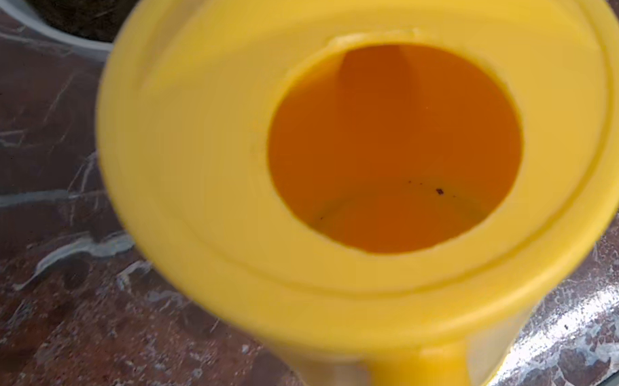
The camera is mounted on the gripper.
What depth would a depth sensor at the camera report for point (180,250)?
Around 6.9 cm
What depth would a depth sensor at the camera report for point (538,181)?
Around 6.2 cm
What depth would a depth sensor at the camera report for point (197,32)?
Around 8.1 cm
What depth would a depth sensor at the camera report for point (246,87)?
Around 7.7 cm
